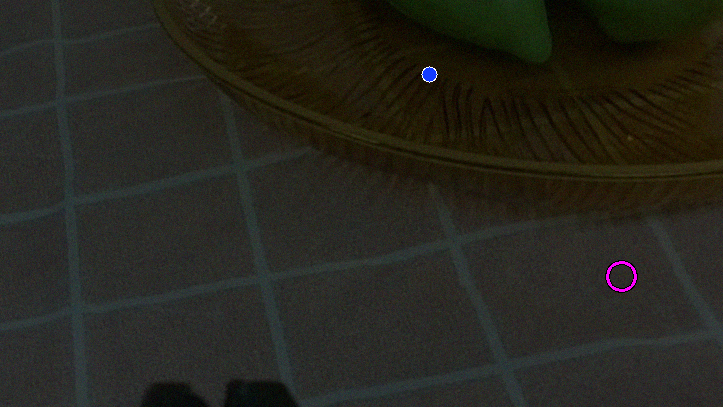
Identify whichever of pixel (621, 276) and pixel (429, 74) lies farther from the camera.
pixel (429, 74)
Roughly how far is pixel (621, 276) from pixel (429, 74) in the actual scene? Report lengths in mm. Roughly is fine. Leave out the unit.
80
